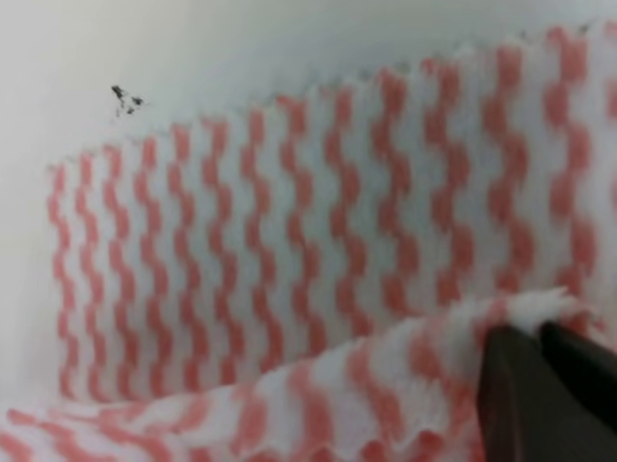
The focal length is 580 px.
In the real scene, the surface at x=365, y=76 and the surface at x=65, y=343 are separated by 5.2 inches, point to point.
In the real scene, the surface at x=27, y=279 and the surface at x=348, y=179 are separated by 5.1 inches, point to point.
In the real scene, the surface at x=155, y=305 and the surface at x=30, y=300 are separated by 2.2 inches, point to point.
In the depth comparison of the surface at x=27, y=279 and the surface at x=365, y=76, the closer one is the surface at x=365, y=76.
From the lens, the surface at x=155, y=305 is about 7.3 inches away.
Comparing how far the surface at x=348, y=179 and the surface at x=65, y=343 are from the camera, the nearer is the surface at x=348, y=179.
